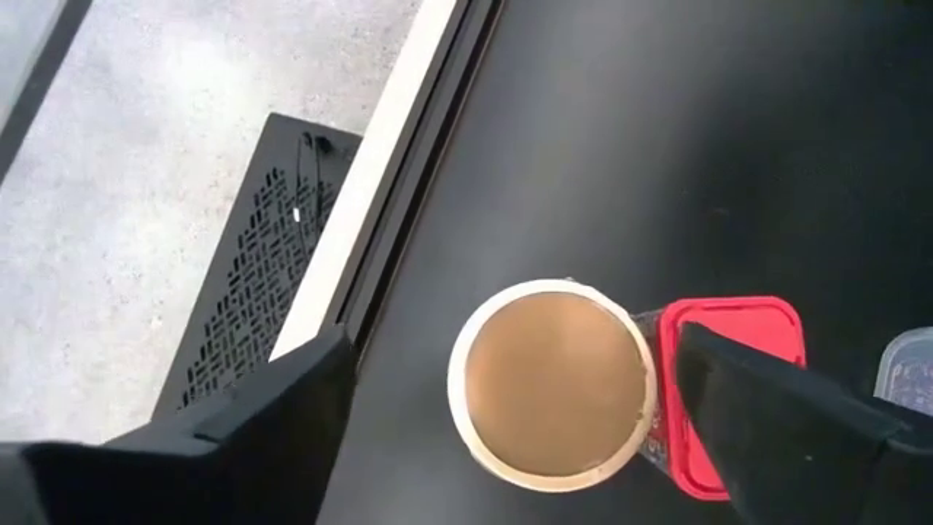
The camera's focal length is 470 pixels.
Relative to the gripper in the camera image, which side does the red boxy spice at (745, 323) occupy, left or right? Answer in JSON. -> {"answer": "right"}
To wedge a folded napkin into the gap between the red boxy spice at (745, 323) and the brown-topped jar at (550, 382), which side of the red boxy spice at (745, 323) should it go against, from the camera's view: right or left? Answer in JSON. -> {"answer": "left"}
